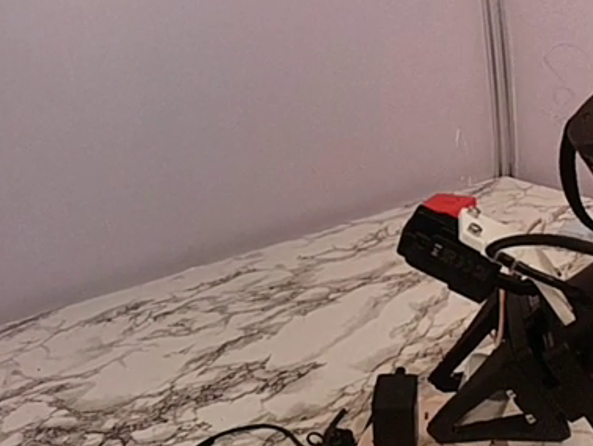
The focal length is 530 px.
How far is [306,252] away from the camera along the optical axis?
0.74m

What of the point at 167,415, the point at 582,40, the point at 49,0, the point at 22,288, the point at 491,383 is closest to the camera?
the point at 491,383

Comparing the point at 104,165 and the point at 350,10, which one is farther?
the point at 350,10

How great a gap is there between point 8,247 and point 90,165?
0.524ft

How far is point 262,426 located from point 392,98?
1.987 feet

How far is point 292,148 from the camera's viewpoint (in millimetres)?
792

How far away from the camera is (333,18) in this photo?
77.1cm

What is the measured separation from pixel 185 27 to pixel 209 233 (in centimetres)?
29.5

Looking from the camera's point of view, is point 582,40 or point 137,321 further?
point 582,40

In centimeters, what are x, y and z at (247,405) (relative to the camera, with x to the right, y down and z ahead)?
(-4.2, 15.6, 43.3)

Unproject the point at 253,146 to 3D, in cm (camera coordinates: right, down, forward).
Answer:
(-6.3, -11.1, 76.5)

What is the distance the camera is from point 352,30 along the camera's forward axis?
78.8cm

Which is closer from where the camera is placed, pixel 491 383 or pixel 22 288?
pixel 491 383

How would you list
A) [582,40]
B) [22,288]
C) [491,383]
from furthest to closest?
[582,40], [22,288], [491,383]

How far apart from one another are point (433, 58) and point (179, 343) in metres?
0.63

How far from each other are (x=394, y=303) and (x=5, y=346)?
18.60 inches

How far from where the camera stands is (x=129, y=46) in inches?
25.88

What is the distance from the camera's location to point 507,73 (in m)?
0.92

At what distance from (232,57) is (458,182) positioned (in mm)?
477

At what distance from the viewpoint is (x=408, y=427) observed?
292 millimetres

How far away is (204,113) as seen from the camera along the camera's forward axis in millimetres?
724

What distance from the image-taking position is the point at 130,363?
51.8 cm

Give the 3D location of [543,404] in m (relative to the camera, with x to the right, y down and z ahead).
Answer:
(0.125, 0.092, 0.238)
